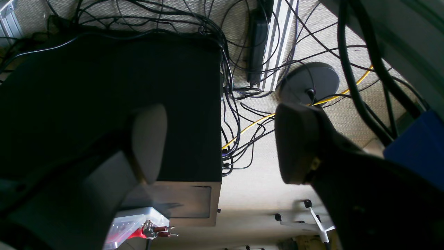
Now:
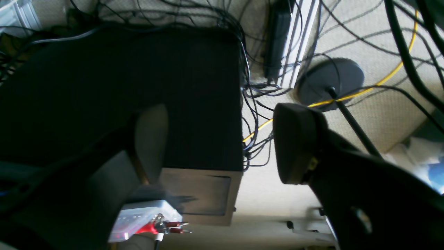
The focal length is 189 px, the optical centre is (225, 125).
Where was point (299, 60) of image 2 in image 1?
[278, 65]
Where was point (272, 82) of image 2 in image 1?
[254, 85]
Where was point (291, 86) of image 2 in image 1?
[272, 89]
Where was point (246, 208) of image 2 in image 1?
[236, 203]
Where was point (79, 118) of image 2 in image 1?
[65, 134]
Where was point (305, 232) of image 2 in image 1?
[292, 223]
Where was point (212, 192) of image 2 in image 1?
[195, 198]
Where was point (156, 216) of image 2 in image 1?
[144, 223]
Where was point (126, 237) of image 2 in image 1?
[116, 246]
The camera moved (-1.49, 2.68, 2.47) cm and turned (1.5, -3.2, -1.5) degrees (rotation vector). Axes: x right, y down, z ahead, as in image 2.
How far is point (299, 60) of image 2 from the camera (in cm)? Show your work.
Match in image 1: (278, 65)
Lens distortion: small
Without the rotation = (278, 65) rotated by (-1.5, 3.2, 1.5) degrees = (291, 71)
Disparity in y = 71 - 60 = 11 px
Pixels from centre = 71 - 125 = -54 px
Depth = (focal length × move down - pixels from centre × move ahead) / disparity = (189 × 2.68 - (-54) × 2.47) / 11 = (506.52 - (-133.38)) / 11 = 639.9 / 11 = 58.2 cm
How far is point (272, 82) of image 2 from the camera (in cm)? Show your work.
Match in image 1: (254, 85)
Lens distortion: small
Without the rotation = (254, 85) rotated by (-1.5, 3.2, 1.5) degrees = (266, 91)
Disparity in y = 91 - 82 = 9 px, too small to triangulate
Depth ≈ 65.0 cm
